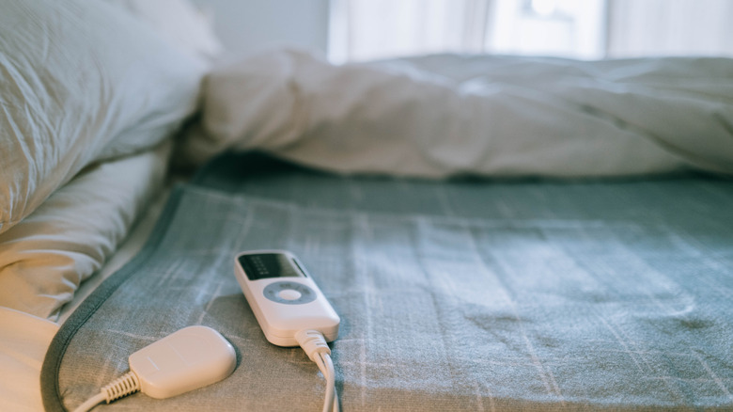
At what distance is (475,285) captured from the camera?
19.5 inches

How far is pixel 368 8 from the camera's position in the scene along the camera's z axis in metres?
2.60

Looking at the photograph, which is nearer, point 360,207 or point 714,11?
point 360,207

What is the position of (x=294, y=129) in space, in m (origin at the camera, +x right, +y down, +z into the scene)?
(-0.12, -0.13, 0.81)

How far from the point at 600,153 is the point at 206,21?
146cm

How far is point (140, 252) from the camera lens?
0.50m

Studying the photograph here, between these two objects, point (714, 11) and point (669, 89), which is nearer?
point (669, 89)

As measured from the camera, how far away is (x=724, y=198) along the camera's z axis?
75cm

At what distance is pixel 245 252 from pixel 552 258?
0.35 metres

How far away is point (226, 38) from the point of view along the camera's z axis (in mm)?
2580

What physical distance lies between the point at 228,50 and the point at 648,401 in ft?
8.62

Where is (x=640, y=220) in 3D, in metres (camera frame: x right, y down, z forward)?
(0.38, 0.02, 0.68)

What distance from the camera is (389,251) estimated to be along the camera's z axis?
57cm

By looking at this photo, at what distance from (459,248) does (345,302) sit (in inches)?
8.0

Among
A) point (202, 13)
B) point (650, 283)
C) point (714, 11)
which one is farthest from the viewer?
point (714, 11)

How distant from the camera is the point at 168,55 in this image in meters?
0.65

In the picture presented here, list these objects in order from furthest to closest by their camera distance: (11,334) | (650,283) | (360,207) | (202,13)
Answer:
(202,13), (360,207), (650,283), (11,334)

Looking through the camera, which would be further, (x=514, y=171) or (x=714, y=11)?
(x=714, y=11)

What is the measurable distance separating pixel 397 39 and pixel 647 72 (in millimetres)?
1941

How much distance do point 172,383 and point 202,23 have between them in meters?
1.42

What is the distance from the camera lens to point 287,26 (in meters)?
2.63

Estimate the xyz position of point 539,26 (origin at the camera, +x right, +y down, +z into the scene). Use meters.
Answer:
(0.98, -1.02, 2.75)

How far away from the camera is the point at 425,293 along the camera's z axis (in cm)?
47
